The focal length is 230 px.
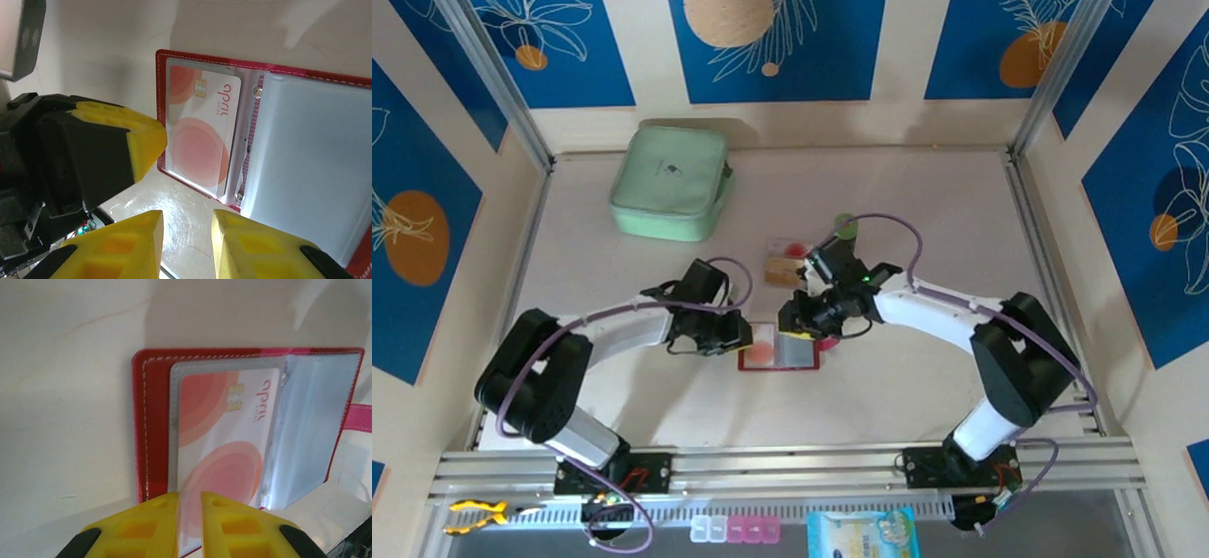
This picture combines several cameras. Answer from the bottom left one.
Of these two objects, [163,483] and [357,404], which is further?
[357,404]

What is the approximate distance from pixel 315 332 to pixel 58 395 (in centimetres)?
12.8

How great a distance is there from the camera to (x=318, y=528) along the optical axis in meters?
0.233

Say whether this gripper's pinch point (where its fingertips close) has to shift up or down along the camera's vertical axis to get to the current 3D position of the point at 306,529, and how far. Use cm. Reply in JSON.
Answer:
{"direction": "down", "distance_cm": 7.1}

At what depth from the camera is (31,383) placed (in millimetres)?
63

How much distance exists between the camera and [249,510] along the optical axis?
73 mm

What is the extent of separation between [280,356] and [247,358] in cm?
2.5

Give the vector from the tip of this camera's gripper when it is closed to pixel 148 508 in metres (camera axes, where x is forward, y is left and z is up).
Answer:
(-0.018, 0.014, 0.005)

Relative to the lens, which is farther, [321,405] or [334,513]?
[334,513]

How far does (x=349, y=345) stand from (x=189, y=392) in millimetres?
127

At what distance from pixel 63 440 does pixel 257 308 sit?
91 mm

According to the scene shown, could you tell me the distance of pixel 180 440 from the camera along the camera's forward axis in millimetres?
87

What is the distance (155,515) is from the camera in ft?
0.234

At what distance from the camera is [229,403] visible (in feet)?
0.309

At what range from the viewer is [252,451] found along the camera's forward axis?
114mm

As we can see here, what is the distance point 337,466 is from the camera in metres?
0.204

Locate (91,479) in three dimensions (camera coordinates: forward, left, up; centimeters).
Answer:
(8.2, 3.4, -2.2)

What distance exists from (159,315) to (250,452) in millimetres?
76

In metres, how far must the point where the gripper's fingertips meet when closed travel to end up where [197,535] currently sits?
0.030

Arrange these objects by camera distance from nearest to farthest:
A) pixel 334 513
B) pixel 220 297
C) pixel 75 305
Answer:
pixel 75 305 < pixel 220 297 < pixel 334 513

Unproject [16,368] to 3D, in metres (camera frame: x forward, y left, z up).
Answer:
(0.060, 0.045, 0.013)

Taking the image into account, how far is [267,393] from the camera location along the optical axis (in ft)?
0.352

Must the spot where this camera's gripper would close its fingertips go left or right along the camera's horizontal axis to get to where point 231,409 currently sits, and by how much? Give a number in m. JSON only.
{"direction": "right", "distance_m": 0.017}

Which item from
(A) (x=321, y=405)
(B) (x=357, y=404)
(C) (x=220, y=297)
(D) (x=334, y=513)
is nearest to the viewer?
(C) (x=220, y=297)

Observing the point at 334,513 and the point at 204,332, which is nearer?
the point at 204,332

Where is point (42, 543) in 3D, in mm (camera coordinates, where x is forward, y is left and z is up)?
(80, 51, -44)

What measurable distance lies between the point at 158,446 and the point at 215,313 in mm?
55
